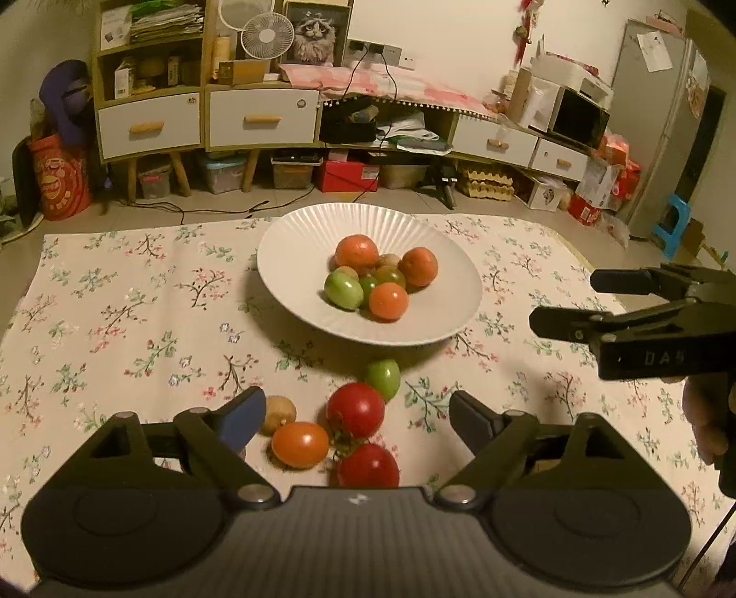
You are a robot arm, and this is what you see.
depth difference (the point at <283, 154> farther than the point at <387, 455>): 916 mm
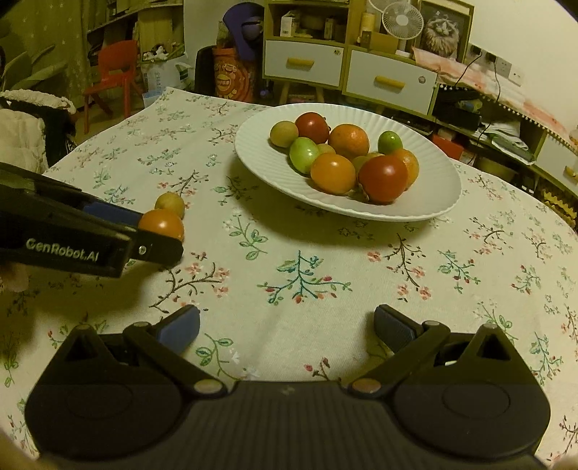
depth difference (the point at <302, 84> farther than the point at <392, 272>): 918 mm
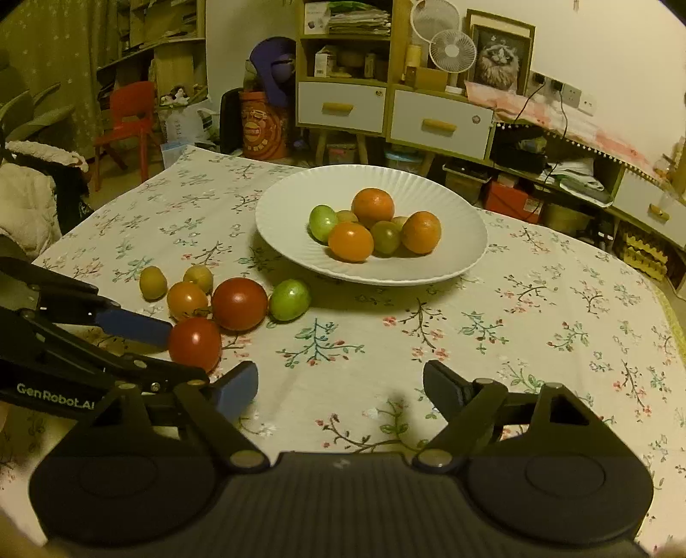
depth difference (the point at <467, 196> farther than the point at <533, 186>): 159 mm
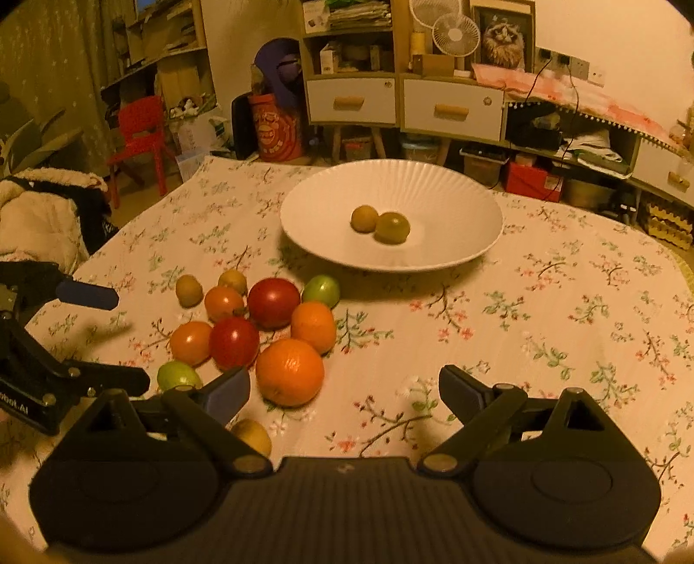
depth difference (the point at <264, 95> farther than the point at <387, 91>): 206 mm
